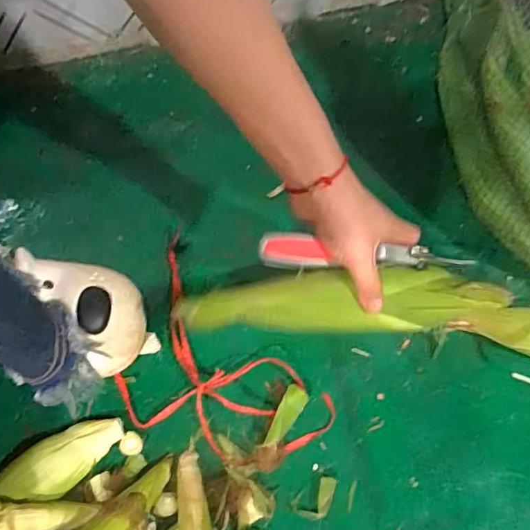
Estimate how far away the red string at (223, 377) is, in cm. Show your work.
Edge pixels: (167, 246), (334, 422)
True size ≈ 24.8 cm
Size in pixels = √((334 − 167)² + (422 − 246)²) = 243 px
Focal length ≈ 490 px
Distance from the camera = focal length × true size / size in pixels = 490 × 24.8 / 243 = 50.0 cm
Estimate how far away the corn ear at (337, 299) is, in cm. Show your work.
Edge pixels: (181, 299), (512, 299)
True size ≈ 29.1 cm
Size in pixels = 512 − 181 = 331 px
Distance from the camera = focal length × true size / size in pixels = 490 × 29.1 / 331 = 43.1 cm
